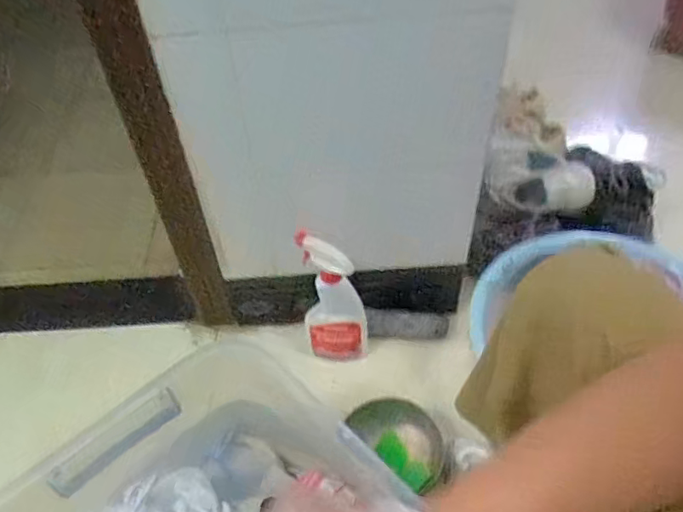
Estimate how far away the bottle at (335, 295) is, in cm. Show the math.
Edges: (320, 238), (334, 361)
Real size ~ 18.7 cm
Apparent size = sqrt((334 - 320)**2 + (361 - 238)**2) = 124 px
Focal length ~ 580 px
Depth = focal length * real size / apparent size = 580 * 18.7 / 124 = 87.5 cm
